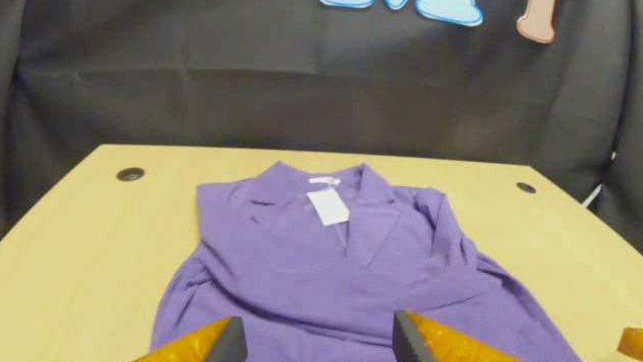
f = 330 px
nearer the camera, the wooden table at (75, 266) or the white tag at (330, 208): The wooden table.
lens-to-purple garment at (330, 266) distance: 372 mm.
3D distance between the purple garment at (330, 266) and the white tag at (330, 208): 178 mm.
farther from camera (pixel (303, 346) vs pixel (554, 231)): Pixel (554, 231).
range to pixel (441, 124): 793 mm.
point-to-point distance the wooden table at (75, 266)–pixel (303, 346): 320 mm.
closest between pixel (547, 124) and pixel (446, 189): Pixel (446, 189).
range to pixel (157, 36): 663 mm.
